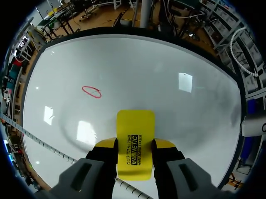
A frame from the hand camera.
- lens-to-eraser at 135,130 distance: 9.7 centimeters
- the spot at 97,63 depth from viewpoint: 15.2 centimeters
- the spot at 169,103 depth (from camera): 14.0 centimeters
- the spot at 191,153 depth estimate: 12.3 centimeters
